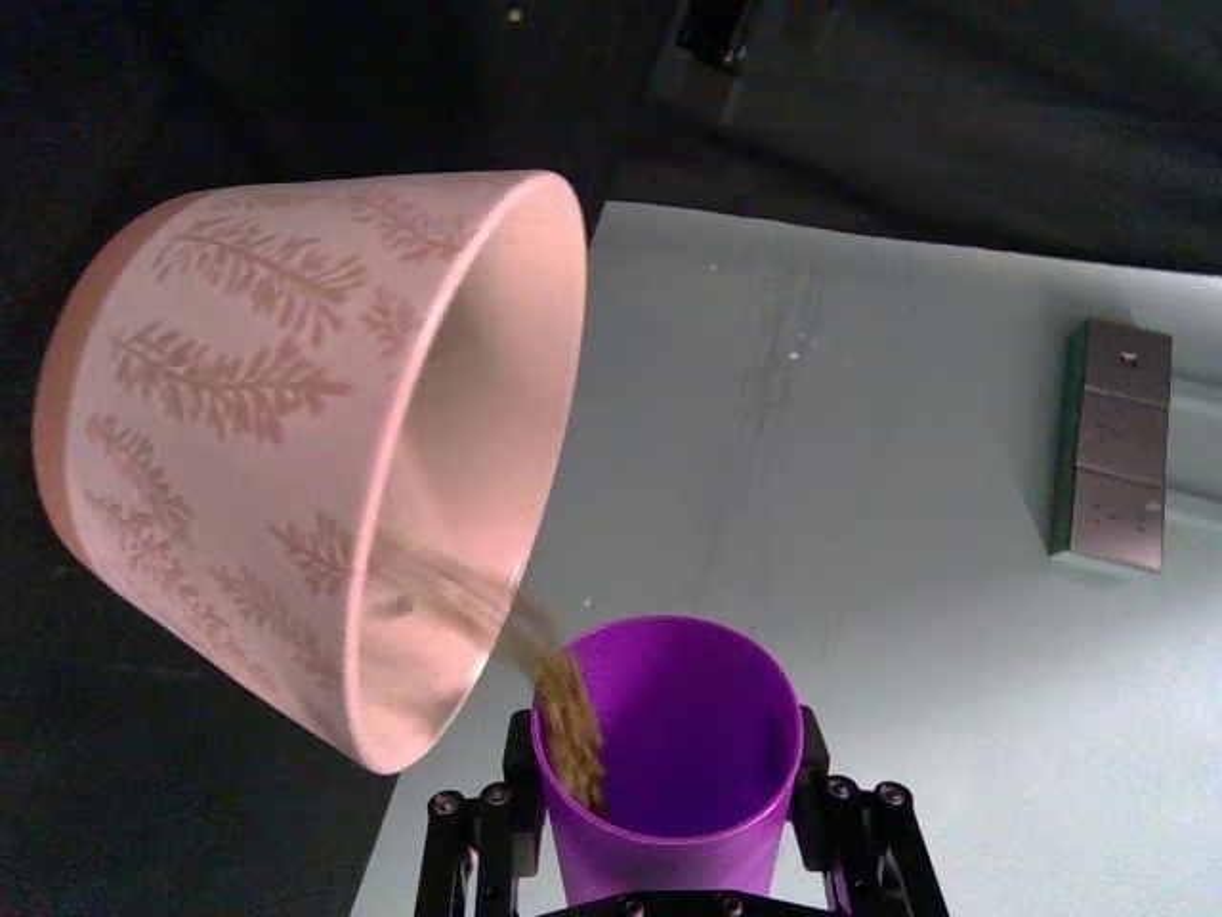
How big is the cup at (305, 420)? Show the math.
Real size ~ 13.3 cm
Endpoints: (54, 336), (545, 500)
Size in pixels = sqrt((545 - 54)**2 + (500 - 336)**2) = 518 px
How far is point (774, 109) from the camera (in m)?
0.78
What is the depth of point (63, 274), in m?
0.14
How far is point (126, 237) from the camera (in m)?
0.14
